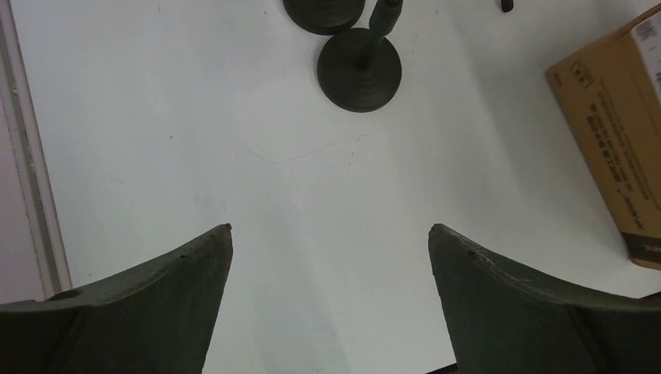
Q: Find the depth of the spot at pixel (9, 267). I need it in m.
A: 0.370 m.
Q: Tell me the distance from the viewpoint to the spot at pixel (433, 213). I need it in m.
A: 0.434 m.
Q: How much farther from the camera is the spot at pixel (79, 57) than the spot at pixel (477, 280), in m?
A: 0.307 m.
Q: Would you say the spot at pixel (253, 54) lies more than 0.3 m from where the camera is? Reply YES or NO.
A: YES.
